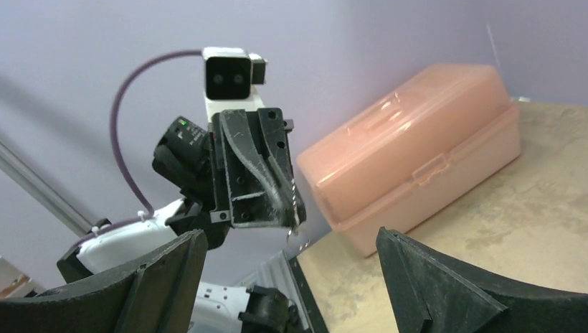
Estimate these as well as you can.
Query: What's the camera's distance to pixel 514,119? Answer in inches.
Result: Looks like 23.0 in.
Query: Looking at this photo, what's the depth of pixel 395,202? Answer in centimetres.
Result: 58.5 cm, roughly.
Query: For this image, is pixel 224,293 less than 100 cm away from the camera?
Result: Yes.
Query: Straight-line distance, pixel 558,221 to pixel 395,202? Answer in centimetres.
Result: Roughly 25.1 cm in a straight line.
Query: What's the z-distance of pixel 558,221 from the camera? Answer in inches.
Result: Roughly 19.1 in.
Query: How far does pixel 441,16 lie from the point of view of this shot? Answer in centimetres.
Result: 72.3 cm or so.
